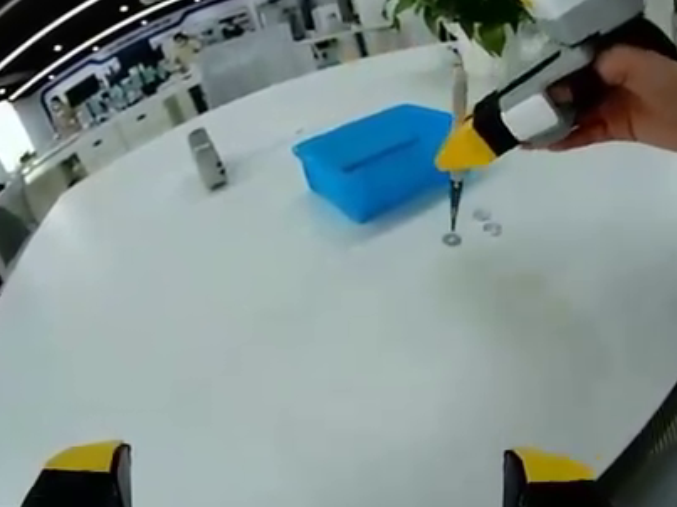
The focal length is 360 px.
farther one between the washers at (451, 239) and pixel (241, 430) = washers at (451, 239)
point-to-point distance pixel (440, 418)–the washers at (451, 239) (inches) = 6.1
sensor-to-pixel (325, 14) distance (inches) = 112.0
